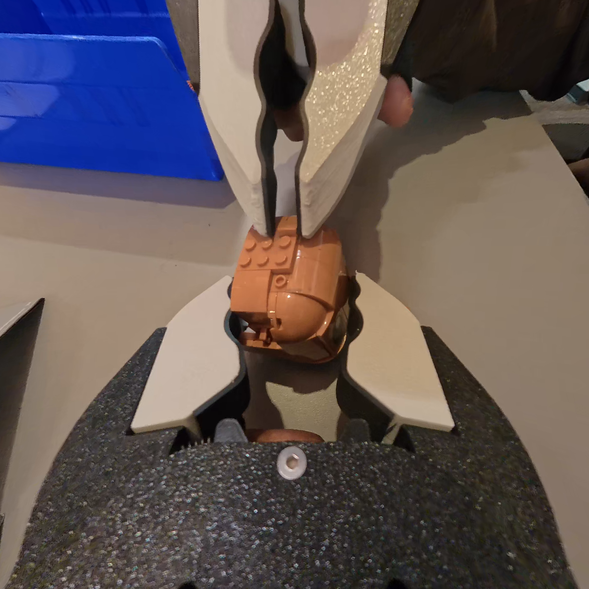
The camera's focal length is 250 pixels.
(1) Depth of the brick at (280,232) from the viewer? (in inches) No need to be exact.
Solution: 4
(2) What's the range from the camera to point (266,309)? (in inches) No need to be exact.
Solution: 4
(3) Please determine whether point (87,359) is closer to the camera than point (434,488).
Solution: No.
(4) Under 14 in from the camera, point (102,232)?
Solution: Yes.
(5) What's the z-distance of point (278,337) from the camera? (in inches) No need to be exact.
Solution: 4
